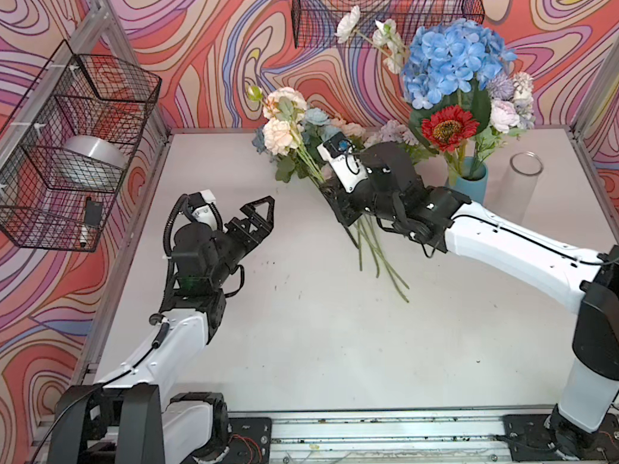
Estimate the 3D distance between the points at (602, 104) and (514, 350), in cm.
73.2
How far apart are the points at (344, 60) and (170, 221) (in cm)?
66.5
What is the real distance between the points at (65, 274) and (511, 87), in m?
0.94
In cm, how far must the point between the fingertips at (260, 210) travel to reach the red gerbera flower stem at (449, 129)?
39.4
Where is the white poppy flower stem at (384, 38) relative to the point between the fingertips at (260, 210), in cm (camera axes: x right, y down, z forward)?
24.1, -32.2, -5.1
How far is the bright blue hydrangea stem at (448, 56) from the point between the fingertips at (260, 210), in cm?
45.5
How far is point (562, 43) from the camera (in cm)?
108.6
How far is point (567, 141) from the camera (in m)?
1.23
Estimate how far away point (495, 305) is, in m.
0.91
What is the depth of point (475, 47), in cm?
66.7
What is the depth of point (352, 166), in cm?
68.6
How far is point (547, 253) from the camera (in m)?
0.51
